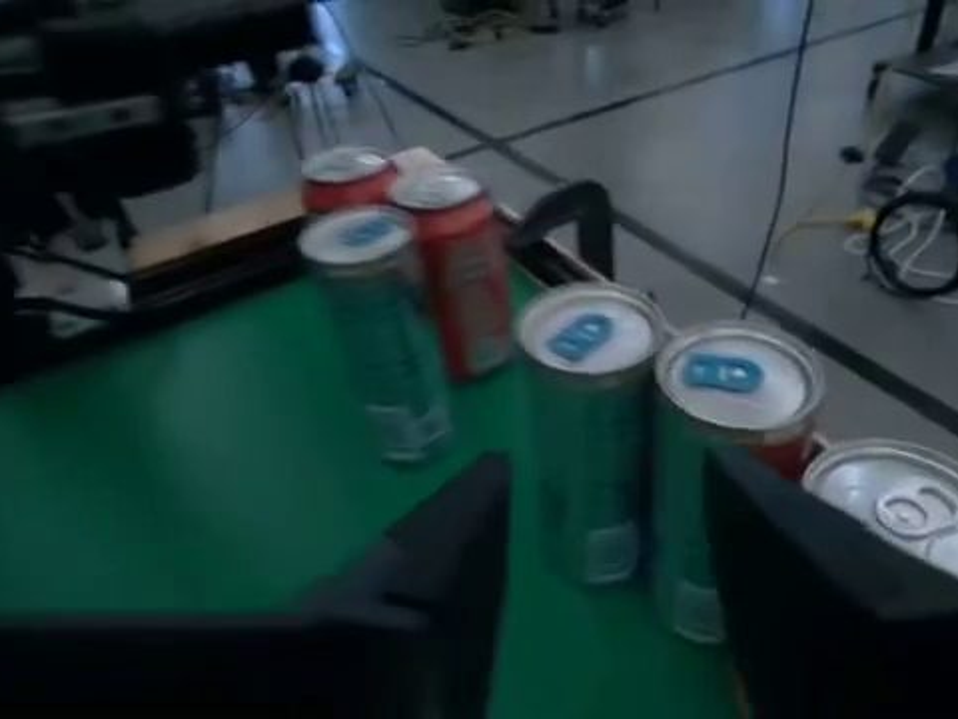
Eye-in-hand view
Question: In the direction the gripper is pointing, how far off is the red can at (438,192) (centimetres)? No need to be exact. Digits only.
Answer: 28

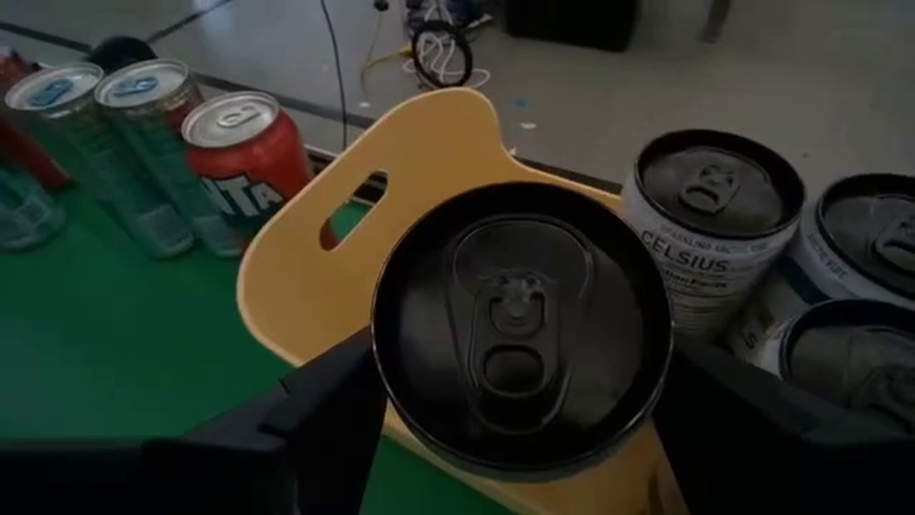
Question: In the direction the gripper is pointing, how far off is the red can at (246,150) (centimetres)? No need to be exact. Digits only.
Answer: 16

